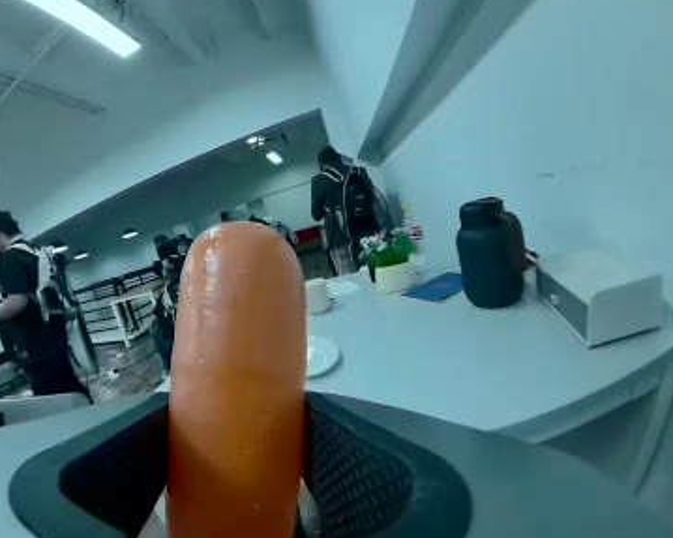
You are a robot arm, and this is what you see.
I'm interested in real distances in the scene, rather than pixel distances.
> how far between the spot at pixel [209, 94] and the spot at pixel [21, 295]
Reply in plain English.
The 3D distance between the spot at pixel [209, 94] and the spot at pixel [21, 295] comes to 2.75 m.
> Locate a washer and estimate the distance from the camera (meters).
This image doesn't seem to have a washer in it.
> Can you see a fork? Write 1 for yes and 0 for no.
0
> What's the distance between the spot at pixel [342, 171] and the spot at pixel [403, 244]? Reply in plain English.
From the spot at pixel [342, 171] to the spot at pixel [403, 244] it is 1.30 m.
